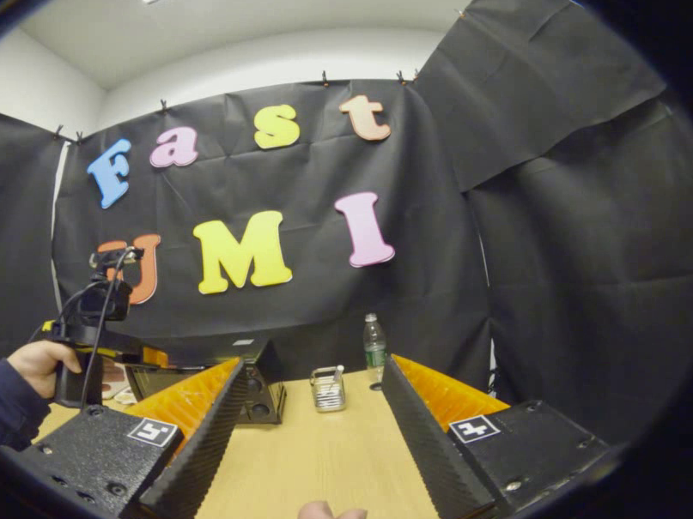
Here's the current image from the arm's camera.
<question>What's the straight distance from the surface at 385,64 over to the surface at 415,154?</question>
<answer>81.8 centimetres</answer>
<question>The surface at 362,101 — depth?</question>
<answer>110.5 centimetres</answer>
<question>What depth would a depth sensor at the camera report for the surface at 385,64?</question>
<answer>124.4 centimetres</answer>
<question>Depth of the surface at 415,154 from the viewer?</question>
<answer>108.6 centimetres</answer>
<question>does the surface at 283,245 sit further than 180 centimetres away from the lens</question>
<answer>No</answer>
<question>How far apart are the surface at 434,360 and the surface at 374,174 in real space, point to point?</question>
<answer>86.8 centimetres</answer>
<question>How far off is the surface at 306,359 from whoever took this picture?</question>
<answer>93.7 centimetres</answer>
